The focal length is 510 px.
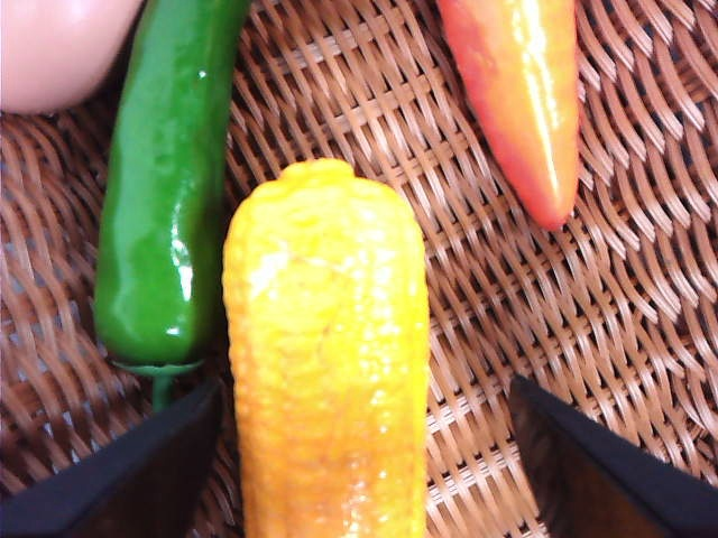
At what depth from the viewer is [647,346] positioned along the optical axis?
15.2 cm

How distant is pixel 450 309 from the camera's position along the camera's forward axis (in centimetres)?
15.4

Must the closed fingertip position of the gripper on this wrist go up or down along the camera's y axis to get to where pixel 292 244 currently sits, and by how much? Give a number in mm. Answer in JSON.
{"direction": "up", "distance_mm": 35}

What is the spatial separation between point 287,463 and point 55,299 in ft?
0.268

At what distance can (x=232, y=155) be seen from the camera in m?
0.155

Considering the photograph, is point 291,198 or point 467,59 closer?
point 291,198

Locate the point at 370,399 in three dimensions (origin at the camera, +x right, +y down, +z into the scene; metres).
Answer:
(0.001, 0.027, 0.107)

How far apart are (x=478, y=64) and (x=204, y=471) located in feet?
0.388

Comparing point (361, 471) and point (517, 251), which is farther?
point (517, 251)

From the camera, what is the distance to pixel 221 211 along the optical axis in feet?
0.450

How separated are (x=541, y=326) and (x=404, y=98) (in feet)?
0.266

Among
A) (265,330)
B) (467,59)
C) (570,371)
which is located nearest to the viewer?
(265,330)

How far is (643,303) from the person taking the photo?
151 millimetres

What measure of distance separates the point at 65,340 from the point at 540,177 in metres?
0.137

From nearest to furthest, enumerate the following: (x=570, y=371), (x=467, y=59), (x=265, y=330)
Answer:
(x=265, y=330) → (x=467, y=59) → (x=570, y=371)

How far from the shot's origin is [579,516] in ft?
0.294

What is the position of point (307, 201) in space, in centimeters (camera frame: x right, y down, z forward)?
(-1.2, -1.4, 10.6)

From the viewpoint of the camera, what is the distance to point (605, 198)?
5.91 inches

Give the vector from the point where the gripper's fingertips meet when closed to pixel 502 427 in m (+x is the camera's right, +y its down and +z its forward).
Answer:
(0.039, 0.018, 0.030)

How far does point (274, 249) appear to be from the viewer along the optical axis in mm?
105

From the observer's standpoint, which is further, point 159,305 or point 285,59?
point 285,59

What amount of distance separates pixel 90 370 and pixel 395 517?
0.297ft

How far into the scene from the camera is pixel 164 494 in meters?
0.095

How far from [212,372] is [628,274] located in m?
0.126

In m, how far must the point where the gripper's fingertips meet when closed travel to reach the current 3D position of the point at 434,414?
0.038

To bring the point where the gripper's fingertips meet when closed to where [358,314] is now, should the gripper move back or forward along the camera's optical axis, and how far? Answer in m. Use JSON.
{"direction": "back", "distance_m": 0.018}

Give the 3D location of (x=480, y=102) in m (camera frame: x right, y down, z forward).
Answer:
(0.031, -0.045, 0.138)
